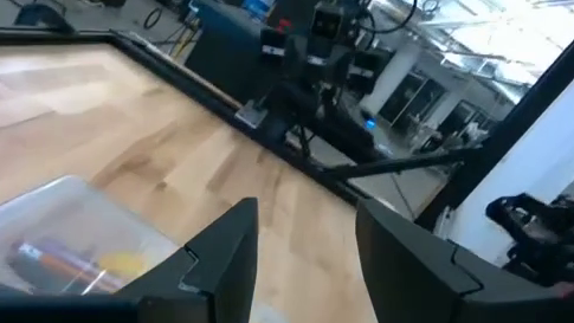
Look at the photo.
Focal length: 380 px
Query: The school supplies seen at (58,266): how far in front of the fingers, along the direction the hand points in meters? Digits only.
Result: 0.129
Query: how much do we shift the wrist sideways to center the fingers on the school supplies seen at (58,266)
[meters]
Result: 0.164 left
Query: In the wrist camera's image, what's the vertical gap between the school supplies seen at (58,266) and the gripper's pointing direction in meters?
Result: 0.117 down
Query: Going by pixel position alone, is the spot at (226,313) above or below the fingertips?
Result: below
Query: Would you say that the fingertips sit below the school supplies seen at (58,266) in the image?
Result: no
